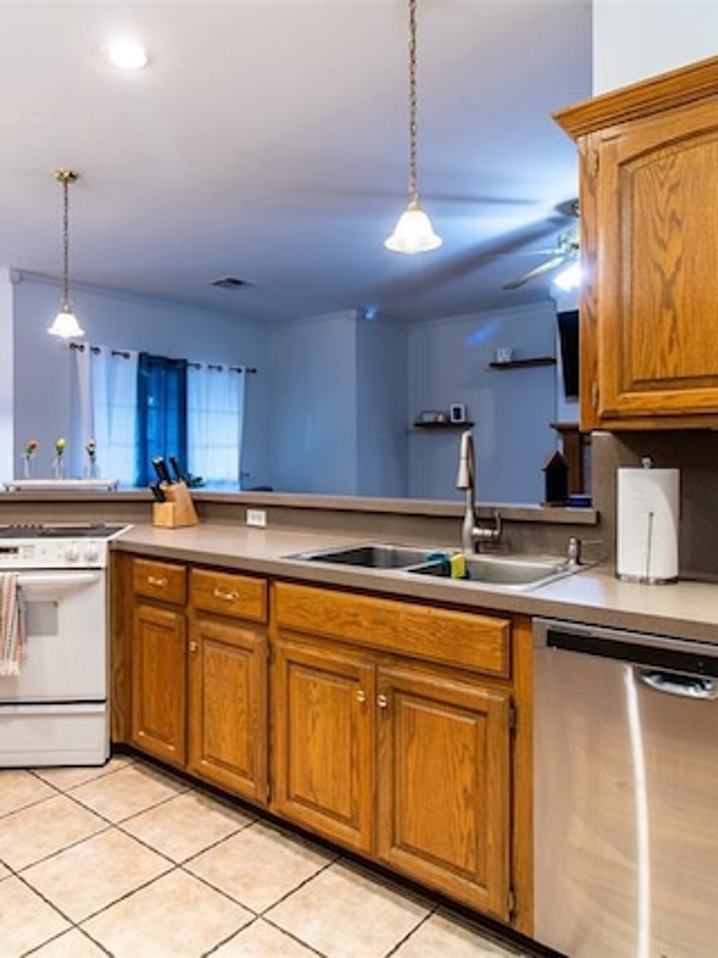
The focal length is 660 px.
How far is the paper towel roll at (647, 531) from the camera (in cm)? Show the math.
Edges: (647, 466), (647, 582)
Actual size ~ 29.8 cm
Size in pixels = 582 - 466 = 116 px
Distance from the camera = focal length * actual size / size in pixels = 660 * 29.8 / 116 = 169.6 cm
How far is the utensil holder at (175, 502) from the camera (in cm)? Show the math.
Edges: (175, 482), (175, 529)
Actual size ~ 22.1 cm
Size in pixels = 529 - 482 = 47 px
Distance from the camera = focal length * actual size / size in pixels = 660 * 22.1 / 47 = 310.3 cm
